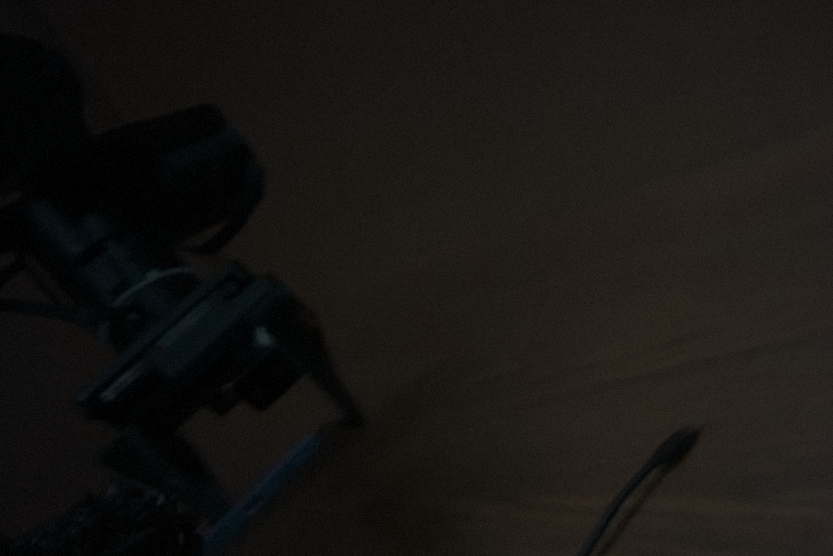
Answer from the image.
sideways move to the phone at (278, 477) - left: 9.7 centimeters
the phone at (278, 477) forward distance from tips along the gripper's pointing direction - 14.6 centimeters
